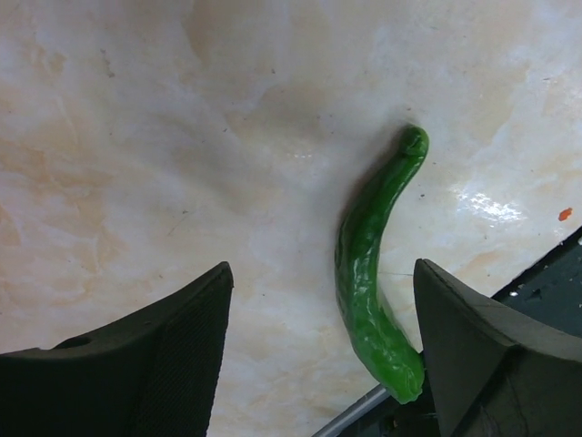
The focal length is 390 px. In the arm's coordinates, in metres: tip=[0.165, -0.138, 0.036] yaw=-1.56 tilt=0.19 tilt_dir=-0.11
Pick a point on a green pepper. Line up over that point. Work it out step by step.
Green pepper: pixel (385, 350)
Going straight down, the gripper lands at: (324, 222)
Error right in the image ≈ 0.029 m
Error up in the image ≈ -0.061 m
Image right, in the arm's axes = (cos(yaw), sin(yaw)) = (cos(-1.56), sin(-1.56)) = (0.011, -1.000)
Image up, in the arm's axes = (-sin(yaw), cos(yaw)) = (1.000, 0.011)
Move = error right × image right + error up × image up = 0.029 × (0.011, -1.000) + (-0.061) × (1.000, 0.011) = (-0.061, -0.030) m
Target = tip + move = (0.165, -0.138) + (-0.061, -0.030) = (0.104, -0.168) m
Length of the move = √((-0.061)² + (-0.030)²) = 0.068 m
Lined up already (within 0.02 m)? 0.068 ≥ 0.02, so no
